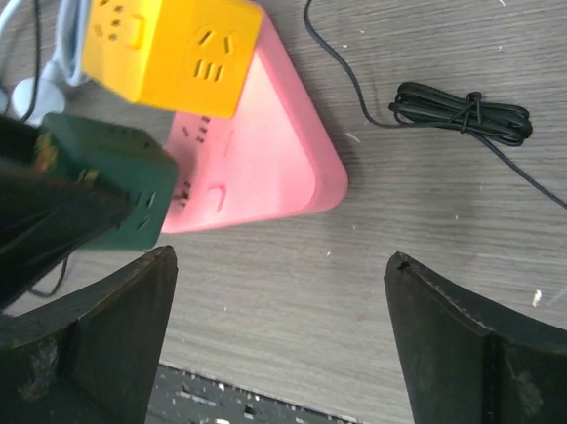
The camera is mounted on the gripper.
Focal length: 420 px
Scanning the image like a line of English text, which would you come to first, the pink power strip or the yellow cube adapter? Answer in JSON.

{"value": "the yellow cube adapter"}

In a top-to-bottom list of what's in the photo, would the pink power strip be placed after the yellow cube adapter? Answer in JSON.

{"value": "yes"}

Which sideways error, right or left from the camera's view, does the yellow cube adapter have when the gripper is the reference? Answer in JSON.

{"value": "left"}

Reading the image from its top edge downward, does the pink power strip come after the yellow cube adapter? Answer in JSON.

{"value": "yes"}

